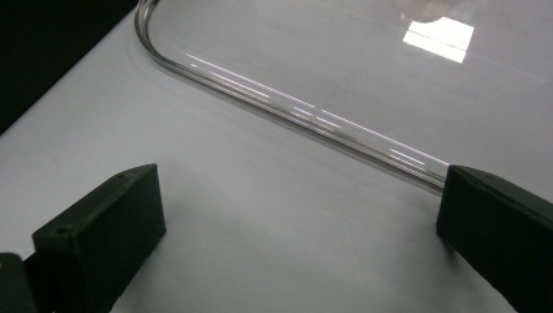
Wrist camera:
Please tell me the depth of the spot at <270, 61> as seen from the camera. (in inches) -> The camera is 6.8 in from the spot at <270, 61>.
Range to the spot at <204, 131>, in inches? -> The camera is 6.1 in from the spot at <204, 131>.
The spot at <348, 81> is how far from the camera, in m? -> 0.166 m or so.
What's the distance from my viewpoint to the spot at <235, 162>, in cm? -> Depth: 14.8 cm.
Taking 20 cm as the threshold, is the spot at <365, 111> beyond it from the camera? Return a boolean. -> false
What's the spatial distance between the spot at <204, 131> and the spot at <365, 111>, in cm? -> Just about 9.0 cm.
